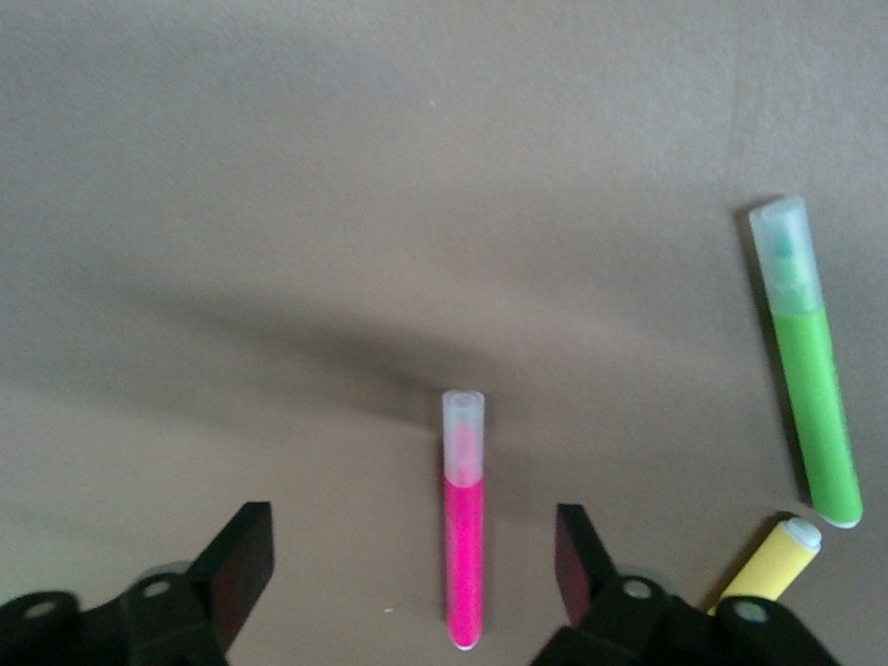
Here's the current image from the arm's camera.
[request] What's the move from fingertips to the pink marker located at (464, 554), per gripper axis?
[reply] 2 cm right; 3 cm down; 6 cm forward
